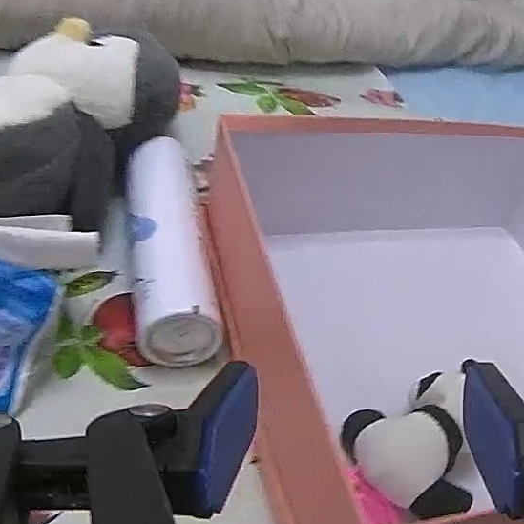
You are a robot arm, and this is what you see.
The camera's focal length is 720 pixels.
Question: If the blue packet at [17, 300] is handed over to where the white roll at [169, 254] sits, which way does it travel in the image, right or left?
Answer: Right

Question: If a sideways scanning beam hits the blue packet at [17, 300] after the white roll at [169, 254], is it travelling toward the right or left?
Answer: Left

